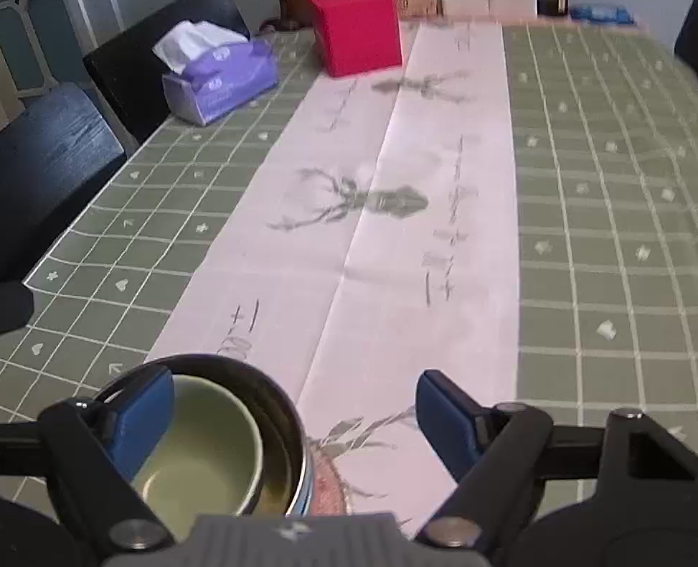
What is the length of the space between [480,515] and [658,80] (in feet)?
2.77

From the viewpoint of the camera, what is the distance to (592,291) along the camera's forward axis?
1.395 ft

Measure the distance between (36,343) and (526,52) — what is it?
2.663 feet

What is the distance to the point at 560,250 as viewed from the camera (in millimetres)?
464

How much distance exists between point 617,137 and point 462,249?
290mm

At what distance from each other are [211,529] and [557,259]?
0.45m

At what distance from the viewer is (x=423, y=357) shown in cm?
40.2

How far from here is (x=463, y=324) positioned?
421 mm

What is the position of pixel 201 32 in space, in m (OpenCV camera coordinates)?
(-0.213, -0.371, 0.713)

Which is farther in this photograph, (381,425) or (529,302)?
(529,302)

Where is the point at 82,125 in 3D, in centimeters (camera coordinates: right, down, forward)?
(-36.5, -21.5, 65.2)

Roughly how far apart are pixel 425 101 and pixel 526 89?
0.493 feet

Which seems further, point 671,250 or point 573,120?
point 573,120

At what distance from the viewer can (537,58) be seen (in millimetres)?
768

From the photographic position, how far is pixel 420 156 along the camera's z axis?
594 millimetres

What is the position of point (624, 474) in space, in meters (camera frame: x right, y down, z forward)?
(0.041, 0.029, 0.069)

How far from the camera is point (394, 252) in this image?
19.19 inches

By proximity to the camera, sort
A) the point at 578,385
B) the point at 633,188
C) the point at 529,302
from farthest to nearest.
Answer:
the point at 633,188
the point at 529,302
the point at 578,385

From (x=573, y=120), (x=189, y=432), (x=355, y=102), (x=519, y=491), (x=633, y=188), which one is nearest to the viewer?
(x=519, y=491)

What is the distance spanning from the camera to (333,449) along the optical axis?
356 mm

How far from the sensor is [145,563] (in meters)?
0.05

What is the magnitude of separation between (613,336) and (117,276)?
1.516ft
